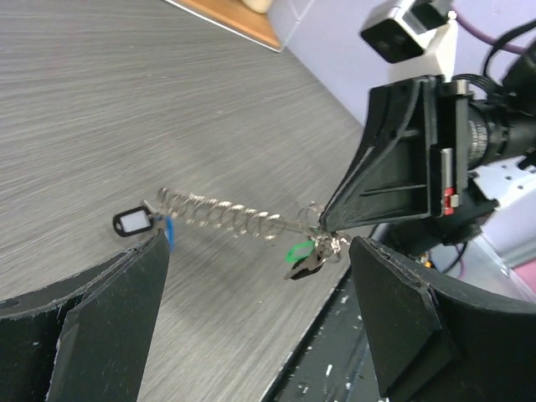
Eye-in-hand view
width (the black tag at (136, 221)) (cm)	2
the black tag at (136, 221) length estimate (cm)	3
